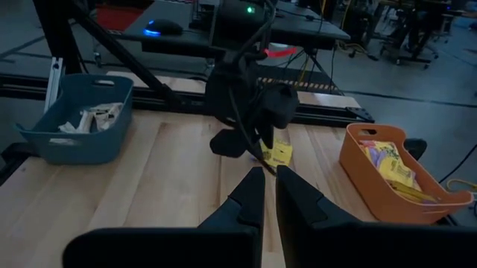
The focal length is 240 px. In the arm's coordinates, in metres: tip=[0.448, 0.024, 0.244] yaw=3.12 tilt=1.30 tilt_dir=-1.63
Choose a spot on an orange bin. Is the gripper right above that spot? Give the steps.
Orange bin: pixel (391, 208)
Going straight down, the gripper lands: below the image
Error right in the image ~ 0.253 m
Error up in the image ~ 0.159 m
Image right, in the arm's axes = (cos(yaw), sin(yaw)) = (cos(3.12), sin(3.12)) = (-1.000, 0.022)
Image up, in the arm's axes = (-sin(yaw), cos(yaw)) = (-0.022, -1.000)
Move = error right * image right + error up * image up = 0.253 * (-1.000, 0.022) + 0.159 * (-0.022, -1.000) = (-0.256, -0.153) m
New position = tip + move = (0.448, 0.024) + (-0.256, -0.153) = (0.192, -0.129) m
Length of the move = sqrt((-0.256)**2 + (-0.153)**2) = 0.298 m
Lined up (within 0.02 m)? 0.298 >= 0.02, so no
